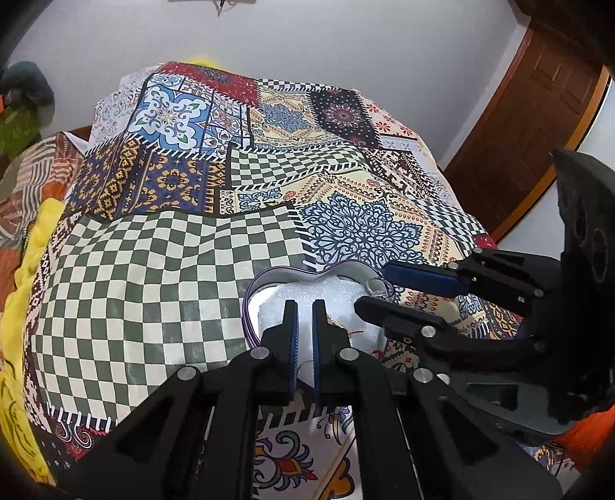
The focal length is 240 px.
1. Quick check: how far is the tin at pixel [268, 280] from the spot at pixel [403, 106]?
~1677 mm
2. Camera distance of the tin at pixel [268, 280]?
Roughly 154 mm.
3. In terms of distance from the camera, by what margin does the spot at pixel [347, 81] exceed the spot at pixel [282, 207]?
About 857 mm further away.
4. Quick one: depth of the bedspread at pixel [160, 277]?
Roughly 153 mm from the viewpoint.
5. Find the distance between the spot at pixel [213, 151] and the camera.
Estimated at 301 mm.
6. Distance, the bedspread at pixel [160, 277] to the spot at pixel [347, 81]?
About 1403 mm apart.
